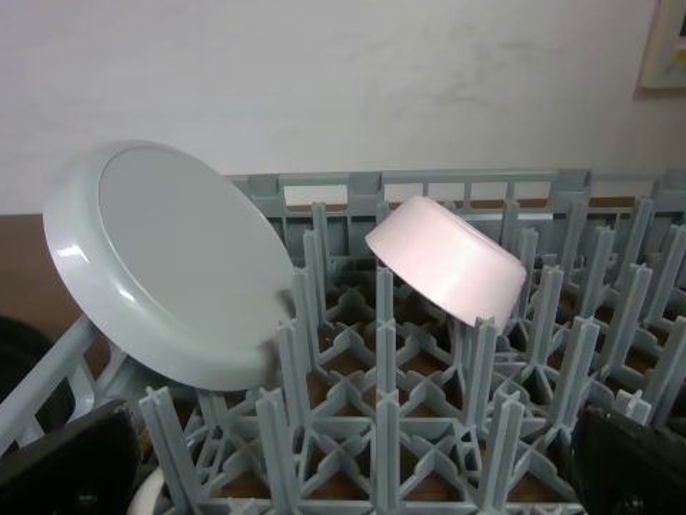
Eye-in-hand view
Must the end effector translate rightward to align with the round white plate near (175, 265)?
No
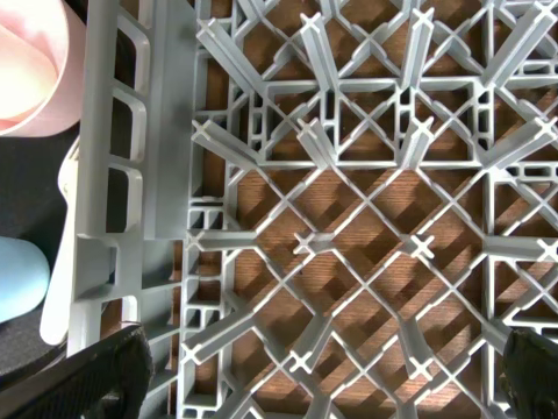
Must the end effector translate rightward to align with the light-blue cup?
No
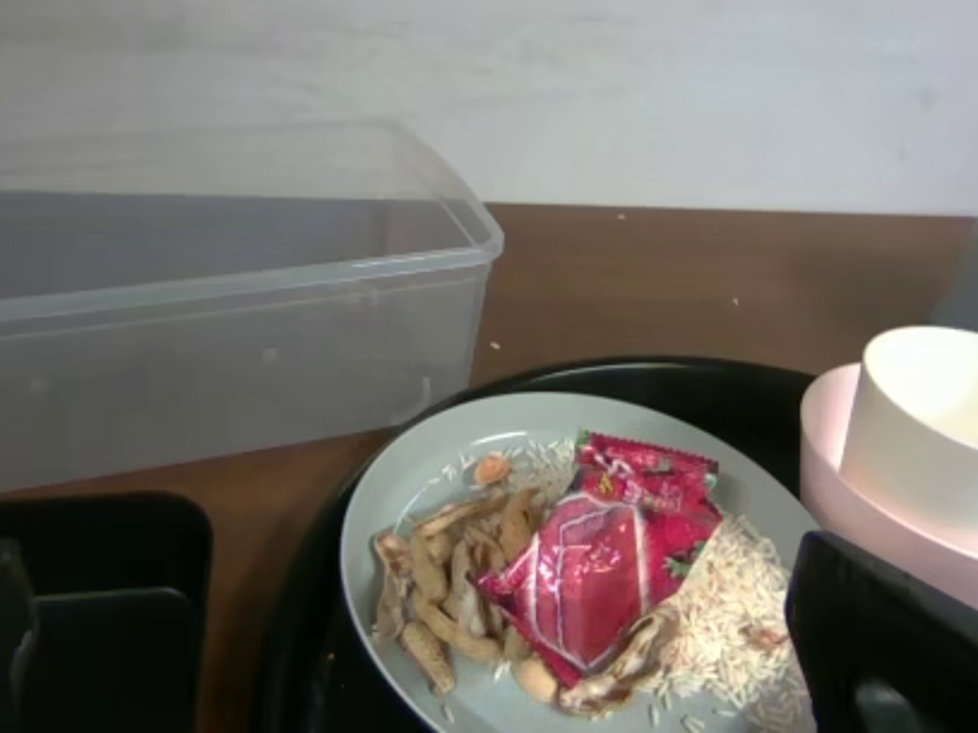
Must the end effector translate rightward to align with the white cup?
Yes
